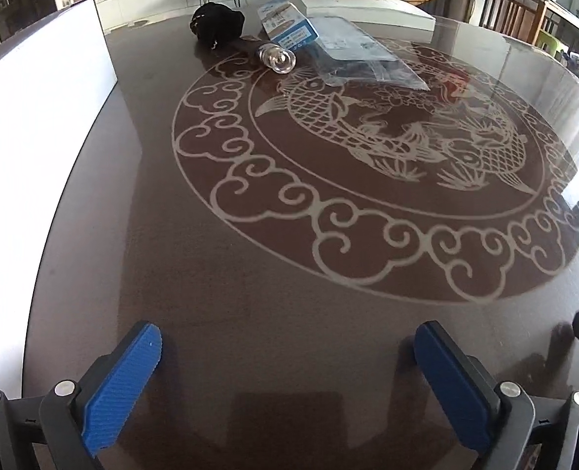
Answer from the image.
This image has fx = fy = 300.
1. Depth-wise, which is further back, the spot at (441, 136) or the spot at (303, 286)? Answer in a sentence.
Of the spot at (441, 136) and the spot at (303, 286), the one farther from the camera is the spot at (441, 136).
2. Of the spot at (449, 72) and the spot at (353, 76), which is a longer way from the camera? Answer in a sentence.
Looking at the spot at (449, 72) and the spot at (353, 76), the one further back is the spot at (449, 72).
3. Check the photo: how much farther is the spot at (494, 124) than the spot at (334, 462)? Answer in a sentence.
From the viewpoint, the spot at (494, 124) is farther than the spot at (334, 462) by approximately 12.5 cm.
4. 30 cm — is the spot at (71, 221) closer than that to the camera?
yes
